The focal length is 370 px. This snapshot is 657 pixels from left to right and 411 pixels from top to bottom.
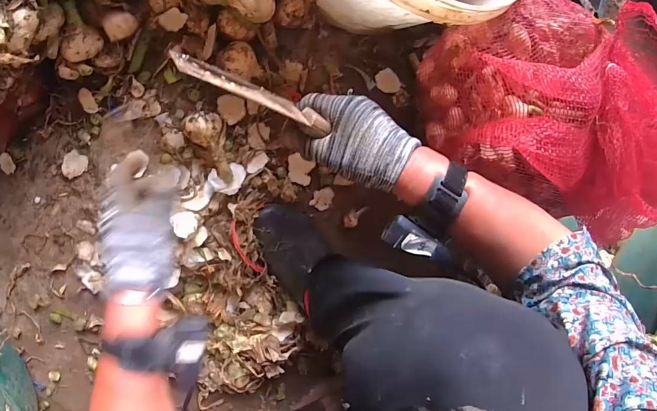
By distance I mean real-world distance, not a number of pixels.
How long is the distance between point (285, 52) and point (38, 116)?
36.6cm

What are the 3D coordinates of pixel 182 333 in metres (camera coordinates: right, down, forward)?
(-0.125, 0.115, 0.292)

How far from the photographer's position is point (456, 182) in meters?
0.316

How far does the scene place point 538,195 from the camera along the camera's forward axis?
1.405 ft

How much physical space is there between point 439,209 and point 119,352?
304mm

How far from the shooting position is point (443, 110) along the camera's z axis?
406mm

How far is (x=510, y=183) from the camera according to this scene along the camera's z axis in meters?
0.445

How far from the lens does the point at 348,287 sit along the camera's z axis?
0.376m

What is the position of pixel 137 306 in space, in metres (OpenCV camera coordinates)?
(-0.159, 0.088, 0.272)

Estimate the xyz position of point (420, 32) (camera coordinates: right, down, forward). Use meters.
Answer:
(0.159, -0.272, 0.531)

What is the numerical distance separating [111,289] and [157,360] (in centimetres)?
7.5

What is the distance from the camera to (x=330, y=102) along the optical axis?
0.336 metres

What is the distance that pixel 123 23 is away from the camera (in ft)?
1.101

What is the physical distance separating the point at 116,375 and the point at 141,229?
0.427ft

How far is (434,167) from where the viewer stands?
32.7 centimetres

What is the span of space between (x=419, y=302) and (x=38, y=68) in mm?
492

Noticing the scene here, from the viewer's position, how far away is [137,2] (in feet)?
1.158
